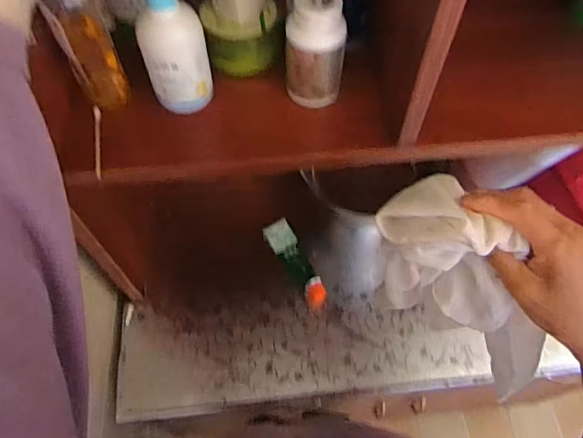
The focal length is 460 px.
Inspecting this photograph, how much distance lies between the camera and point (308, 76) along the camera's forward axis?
485mm

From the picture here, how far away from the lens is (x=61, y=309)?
0.749 ft

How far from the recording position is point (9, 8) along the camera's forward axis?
0.209m

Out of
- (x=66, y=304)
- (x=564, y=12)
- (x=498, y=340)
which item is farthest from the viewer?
(x=564, y=12)

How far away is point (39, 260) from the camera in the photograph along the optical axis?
21.7cm

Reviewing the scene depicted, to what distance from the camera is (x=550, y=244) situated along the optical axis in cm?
32.0

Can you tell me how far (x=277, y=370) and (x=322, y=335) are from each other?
0.288 feet

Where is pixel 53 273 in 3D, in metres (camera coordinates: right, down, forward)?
(-0.117, 0.027, 0.224)

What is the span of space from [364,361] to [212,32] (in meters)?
0.517

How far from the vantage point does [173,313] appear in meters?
0.741

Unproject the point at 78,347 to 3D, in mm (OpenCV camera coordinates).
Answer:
(-113, 68, 242)

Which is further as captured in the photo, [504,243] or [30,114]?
[504,243]

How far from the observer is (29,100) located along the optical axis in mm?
217

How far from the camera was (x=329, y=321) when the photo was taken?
739 mm

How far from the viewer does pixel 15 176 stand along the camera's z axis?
205 millimetres

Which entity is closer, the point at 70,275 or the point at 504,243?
the point at 70,275

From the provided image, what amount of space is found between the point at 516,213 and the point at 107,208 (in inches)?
22.97

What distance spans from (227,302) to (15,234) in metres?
0.570

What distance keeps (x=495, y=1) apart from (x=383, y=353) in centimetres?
52.4

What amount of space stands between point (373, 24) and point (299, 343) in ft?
1.550

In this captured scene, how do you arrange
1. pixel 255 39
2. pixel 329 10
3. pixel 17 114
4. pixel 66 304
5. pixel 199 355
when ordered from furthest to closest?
pixel 199 355
pixel 255 39
pixel 329 10
pixel 66 304
pixel 17 114

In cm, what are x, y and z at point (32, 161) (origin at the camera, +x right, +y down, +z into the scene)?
(-12.2, -2.7, 21.5)

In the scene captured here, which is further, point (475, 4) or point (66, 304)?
point (475, 4)
